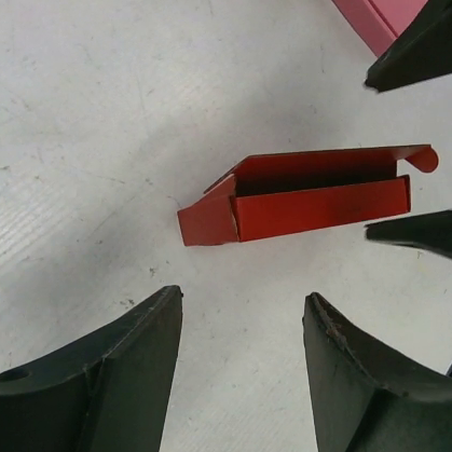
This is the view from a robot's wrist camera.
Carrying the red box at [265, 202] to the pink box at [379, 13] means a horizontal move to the right in the frame.
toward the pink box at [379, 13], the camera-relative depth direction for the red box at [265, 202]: farther
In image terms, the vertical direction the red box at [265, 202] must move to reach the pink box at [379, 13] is up.
